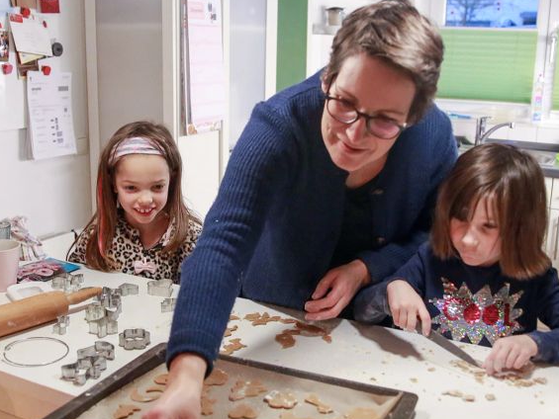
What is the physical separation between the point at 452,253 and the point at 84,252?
926 millimetres

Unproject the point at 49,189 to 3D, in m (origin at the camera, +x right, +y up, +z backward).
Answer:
(-0.79, 0.07, -2.42)

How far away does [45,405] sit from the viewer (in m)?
1.07

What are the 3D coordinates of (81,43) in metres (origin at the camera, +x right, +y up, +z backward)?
(-0.70, 0.59, -2.50)

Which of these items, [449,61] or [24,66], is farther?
[449,61]

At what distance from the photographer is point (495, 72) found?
12.9ft

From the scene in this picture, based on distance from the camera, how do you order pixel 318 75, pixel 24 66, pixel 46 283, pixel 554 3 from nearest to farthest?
pixel 318 75, pixel 46 283, pixel 24 66, pixel 554 3

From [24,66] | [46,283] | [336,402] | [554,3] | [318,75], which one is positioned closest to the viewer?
[336,402]

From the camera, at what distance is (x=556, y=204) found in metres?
3.14

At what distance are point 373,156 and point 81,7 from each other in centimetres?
173

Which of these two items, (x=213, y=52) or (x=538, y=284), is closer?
(x=538, y=284)

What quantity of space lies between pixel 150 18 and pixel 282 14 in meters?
0.91

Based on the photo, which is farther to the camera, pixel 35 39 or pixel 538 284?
pixel 35 39

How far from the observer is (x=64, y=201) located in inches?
98.1

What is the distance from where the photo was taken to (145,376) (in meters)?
1.07

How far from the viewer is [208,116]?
8.52 ft

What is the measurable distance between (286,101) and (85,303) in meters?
0.58

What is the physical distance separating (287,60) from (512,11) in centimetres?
140

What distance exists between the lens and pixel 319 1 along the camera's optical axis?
359 centimetres

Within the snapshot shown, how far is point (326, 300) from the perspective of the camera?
1.29 m

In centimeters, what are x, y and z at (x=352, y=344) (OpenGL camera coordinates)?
(13, -24, -124)

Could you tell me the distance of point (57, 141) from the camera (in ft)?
7.92

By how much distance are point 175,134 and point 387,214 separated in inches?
49.5
